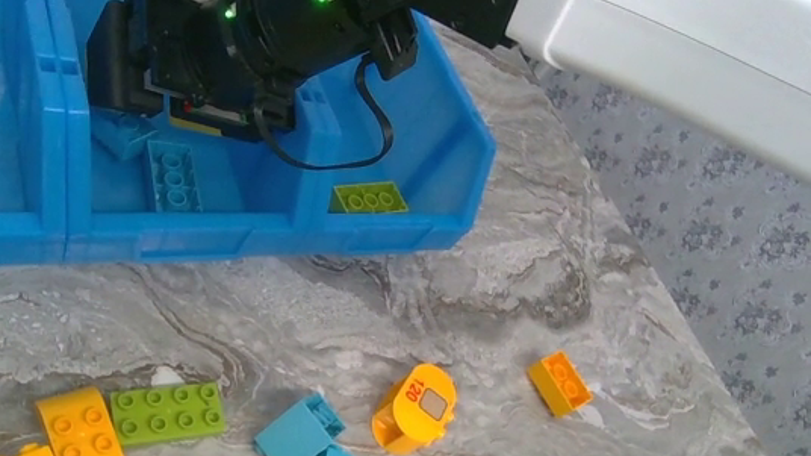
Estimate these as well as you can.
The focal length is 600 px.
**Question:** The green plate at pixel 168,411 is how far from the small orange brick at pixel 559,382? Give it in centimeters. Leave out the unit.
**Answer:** 31.9

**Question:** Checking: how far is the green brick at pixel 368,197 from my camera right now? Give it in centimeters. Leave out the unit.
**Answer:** 49.6

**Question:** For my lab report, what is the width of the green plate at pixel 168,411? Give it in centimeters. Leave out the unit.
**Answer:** 3.3

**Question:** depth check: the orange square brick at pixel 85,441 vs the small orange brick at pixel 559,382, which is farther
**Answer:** small orange brick

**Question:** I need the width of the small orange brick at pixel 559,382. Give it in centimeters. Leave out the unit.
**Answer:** 3.8

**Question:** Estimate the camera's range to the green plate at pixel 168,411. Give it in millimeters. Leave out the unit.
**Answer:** 348

